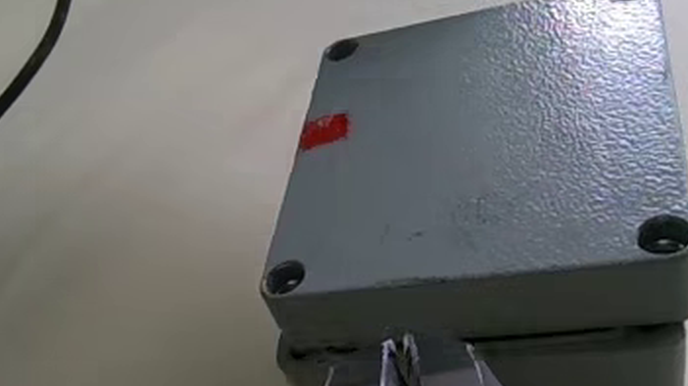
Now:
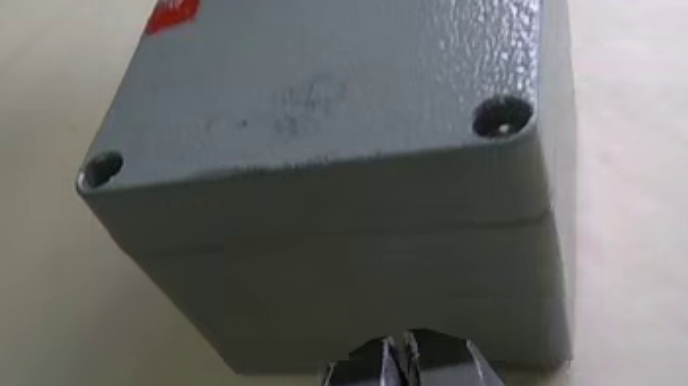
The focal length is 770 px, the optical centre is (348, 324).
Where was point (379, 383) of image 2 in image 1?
on the gripper
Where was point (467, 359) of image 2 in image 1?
on the gripper
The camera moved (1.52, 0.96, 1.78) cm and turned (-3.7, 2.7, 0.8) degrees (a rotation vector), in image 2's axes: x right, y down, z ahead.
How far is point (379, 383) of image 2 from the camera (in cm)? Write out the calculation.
Match in image 1: it moves with the camera, so can't triangulate
Depth by eye: about 8.4 cm
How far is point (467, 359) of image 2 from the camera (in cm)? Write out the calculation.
Match in image 1: it moves with the camera, so can't triangulate
Depth by eye: about 8.7 cm
